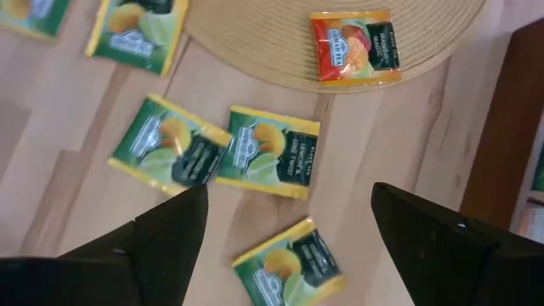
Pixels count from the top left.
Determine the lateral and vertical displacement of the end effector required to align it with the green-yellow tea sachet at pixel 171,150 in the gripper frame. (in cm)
To center the green-yellow tea sachet at pixel 171,150 on the tool axis, the gripper moves 9.0 cm left and 2.0 cm down.
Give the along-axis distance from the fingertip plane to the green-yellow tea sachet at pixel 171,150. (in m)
0.112 m.
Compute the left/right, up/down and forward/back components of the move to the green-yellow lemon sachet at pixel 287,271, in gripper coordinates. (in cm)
You'd move 0.3 cm right, 11.5 cm down and 8.2 cm forward.
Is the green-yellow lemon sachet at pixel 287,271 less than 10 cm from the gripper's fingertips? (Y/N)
N.
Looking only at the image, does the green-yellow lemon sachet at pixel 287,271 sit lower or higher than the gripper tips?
The green-yellow lemon sachet at pixel 287,271 is lower in the image.
